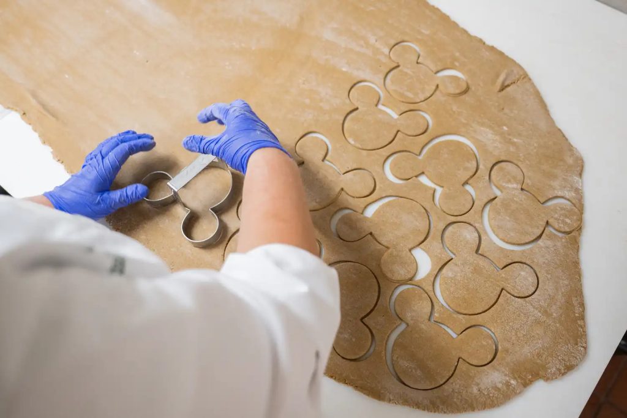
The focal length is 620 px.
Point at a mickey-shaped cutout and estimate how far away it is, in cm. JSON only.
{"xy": [433, 344], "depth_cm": 72.2}
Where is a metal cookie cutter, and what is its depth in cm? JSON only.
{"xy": [180, 184], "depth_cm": 78.8}
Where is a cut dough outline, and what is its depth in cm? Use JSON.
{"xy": [435, 322], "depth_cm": 73.4}
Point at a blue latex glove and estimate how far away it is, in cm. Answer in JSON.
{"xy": [101, 179], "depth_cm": 79.1}
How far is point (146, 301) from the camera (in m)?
0.470
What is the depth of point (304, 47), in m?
0.906
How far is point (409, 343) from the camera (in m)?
0.725
